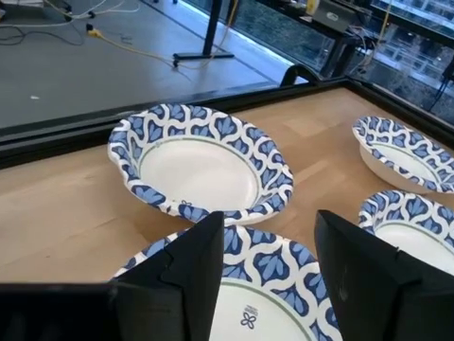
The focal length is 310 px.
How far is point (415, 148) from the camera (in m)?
0.52
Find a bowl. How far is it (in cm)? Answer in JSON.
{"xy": [200, 162], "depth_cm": 35.1}
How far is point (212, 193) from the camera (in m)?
0.32
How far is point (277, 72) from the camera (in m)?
3.21
